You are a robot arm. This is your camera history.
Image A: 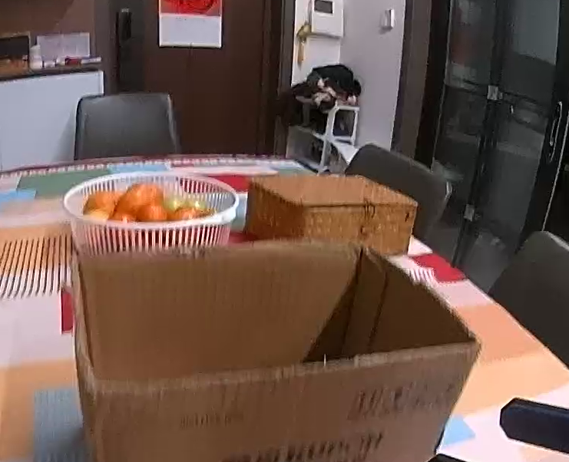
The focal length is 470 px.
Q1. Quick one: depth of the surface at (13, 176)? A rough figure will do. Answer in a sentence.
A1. The image puts the surface at (13, 176) at a depth of 103 cm.

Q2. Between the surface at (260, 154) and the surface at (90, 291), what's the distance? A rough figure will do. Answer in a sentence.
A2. The surface at (260, 154) and the surface at (90, 291) are 251 cm apart.

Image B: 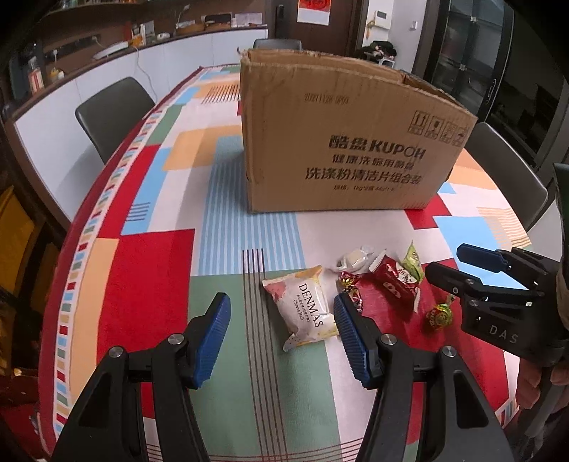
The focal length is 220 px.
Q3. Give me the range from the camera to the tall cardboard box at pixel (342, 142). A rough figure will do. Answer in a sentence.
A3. Seen from the camera, the tall cardboard box at pixel (342, 142) lies at a depth of 16 cm.

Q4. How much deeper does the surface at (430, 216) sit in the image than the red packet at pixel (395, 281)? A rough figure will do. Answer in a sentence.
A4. The depth of the surface at (430, 216) minus the depth of the red packet at pixel (395, 281) comes out to 8 cm.

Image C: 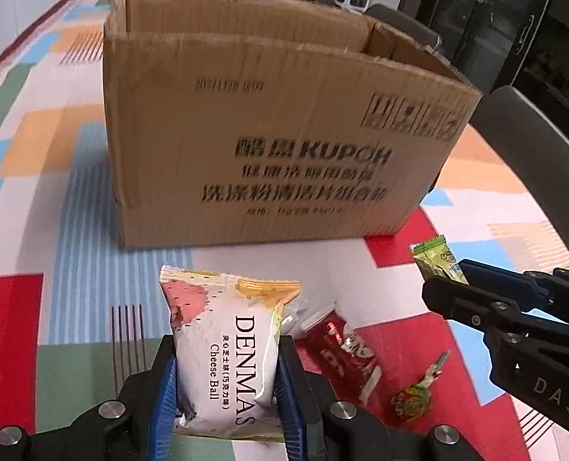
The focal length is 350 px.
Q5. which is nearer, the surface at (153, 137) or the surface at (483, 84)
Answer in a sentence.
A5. From the camera's viewpoint, the closer of the surface at (153, 137) and the surface at (483, 84) is the surface at (153, 137).

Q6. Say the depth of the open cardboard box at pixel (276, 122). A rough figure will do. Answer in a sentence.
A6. In camera coordinates, the open cardboard box at pixel (276, 122) has a depth of 18 cm.

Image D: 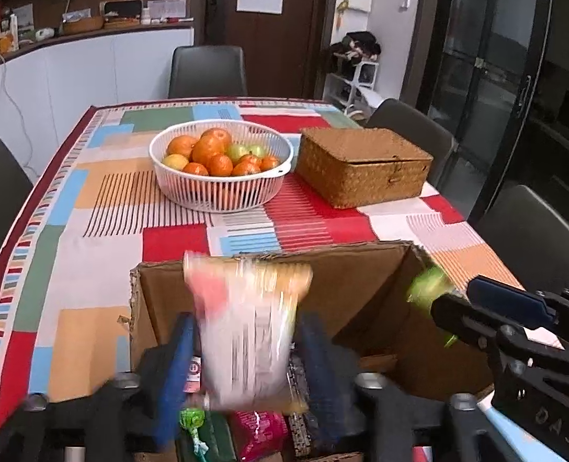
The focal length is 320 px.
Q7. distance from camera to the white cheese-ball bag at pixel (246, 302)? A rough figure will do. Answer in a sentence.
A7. Along the camera's viewing axis, the white cheese-ball bag at pixel (246, 302) is 10 cm out.

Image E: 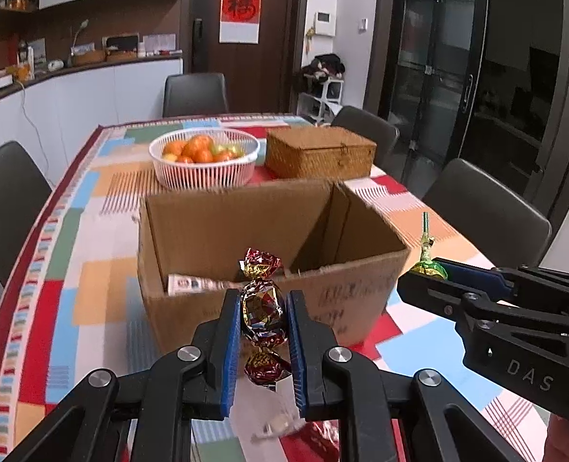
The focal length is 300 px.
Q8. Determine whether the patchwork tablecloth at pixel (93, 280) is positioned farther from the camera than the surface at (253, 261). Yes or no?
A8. Yes

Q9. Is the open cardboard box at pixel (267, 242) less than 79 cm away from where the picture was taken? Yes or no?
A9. Yes

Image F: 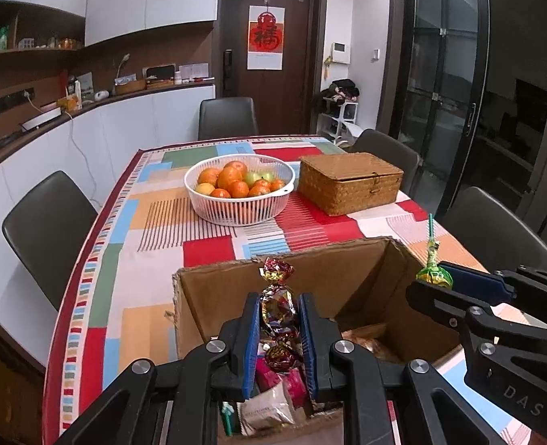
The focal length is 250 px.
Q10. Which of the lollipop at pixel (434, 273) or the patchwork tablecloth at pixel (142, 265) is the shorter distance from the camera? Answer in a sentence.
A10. Weighing the lollipop at pixel (434, 273) against the patchwork tablecloth at pixel (142, 265) for camera distance, the nearer is the lollipop.

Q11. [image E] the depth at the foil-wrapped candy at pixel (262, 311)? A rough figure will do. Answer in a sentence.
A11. Measured from the camera, the foil-wrapped candy at pixel (262, 311) is 11 cm away.

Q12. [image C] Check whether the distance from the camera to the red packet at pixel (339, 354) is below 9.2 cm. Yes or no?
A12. No

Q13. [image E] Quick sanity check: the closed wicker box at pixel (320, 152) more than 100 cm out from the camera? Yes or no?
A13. No

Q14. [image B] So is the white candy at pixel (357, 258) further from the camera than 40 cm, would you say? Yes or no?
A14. No

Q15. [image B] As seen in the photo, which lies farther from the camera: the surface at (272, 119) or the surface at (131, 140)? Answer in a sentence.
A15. Comparing the surface at (272, 119) with the surface at (131, 140), the object at greater depth is the surface at (131, 140).

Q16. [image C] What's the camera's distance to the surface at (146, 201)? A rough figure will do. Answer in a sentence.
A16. The image puts the surface at (146, 201) at a depth of 19 cm.

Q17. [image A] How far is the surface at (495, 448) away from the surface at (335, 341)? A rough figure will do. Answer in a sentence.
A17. The straight-line distance between the surface at (495, 448) and the surface at (335, 341) is 20 cm.

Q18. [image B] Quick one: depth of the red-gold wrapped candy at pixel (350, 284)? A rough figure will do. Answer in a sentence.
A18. The red-gold wrapped candy at pixel (350, 284) appears at a camera distance of 18 cm.

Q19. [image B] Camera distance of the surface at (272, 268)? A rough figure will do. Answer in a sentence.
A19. The surface at (272, 268) appears at a camera distance of 20 cm.

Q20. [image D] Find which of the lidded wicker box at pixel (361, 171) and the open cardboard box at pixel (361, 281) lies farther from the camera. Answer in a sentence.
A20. Out of the lidded wicker box at pixel (361, 171) and the open cardboard box at pixel (361, 281), the one further from the camera is the lidded wicker box.

